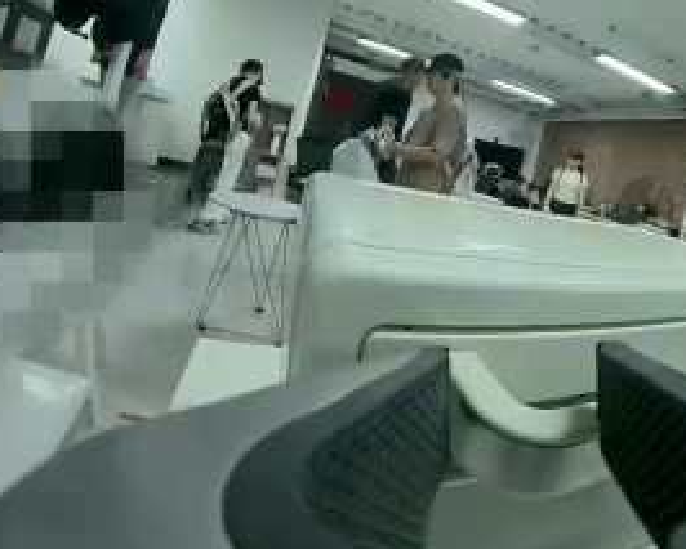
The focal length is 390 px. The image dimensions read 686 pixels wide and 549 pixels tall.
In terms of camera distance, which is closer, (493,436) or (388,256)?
(493,436)

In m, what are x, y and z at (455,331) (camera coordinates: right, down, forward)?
(0.038, 0.021, 0.138)

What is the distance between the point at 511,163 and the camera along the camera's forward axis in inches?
183.41

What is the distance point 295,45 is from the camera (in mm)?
3906

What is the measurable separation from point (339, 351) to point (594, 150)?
5571mm

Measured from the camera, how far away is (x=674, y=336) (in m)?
0.14

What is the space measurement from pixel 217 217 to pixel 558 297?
12.646 ft

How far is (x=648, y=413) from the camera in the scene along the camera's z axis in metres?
0.08

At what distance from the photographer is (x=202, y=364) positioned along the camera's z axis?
21.28 inches

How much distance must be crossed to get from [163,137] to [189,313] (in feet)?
9.10

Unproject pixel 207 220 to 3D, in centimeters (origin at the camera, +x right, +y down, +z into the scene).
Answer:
(-121.4, -43.6, 371.3)

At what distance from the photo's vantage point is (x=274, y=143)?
437.4cm

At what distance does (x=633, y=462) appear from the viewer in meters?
0.09

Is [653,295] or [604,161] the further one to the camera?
[604,161]

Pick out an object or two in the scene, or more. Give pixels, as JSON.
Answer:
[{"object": "door handle", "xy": [514, 405]}]

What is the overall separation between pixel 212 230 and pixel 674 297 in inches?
152.16

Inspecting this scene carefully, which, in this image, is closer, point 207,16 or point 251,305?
point 251,305

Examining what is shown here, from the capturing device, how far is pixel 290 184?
15.238 feet
